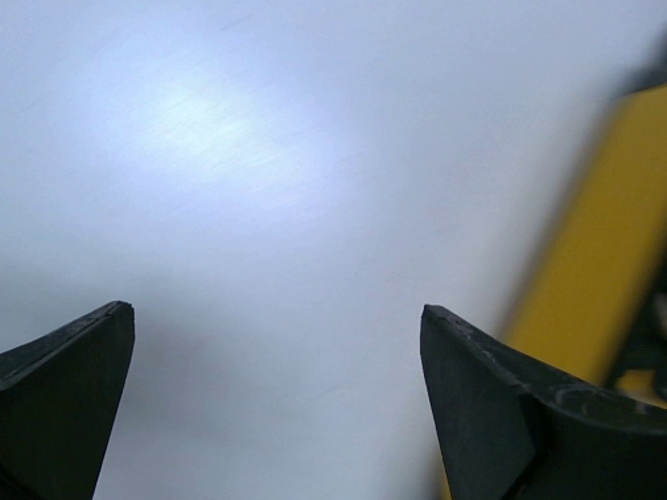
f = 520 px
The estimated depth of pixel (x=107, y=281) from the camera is 302 millimetres.
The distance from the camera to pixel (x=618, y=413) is 74 millimetres.
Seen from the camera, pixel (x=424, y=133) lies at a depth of 365 millimetres.
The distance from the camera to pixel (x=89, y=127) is 292 millimetres.
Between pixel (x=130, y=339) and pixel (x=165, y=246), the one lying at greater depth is pixel (x=165, y=246).
